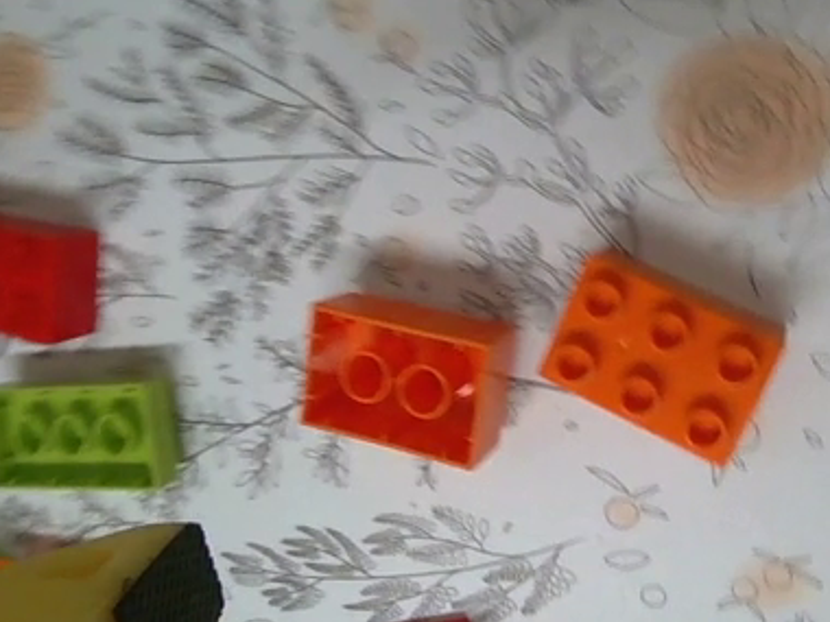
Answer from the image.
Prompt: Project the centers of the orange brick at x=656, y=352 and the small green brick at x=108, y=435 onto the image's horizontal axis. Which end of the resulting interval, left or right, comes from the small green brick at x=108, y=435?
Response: left

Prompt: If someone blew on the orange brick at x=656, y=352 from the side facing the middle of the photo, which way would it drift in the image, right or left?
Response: right

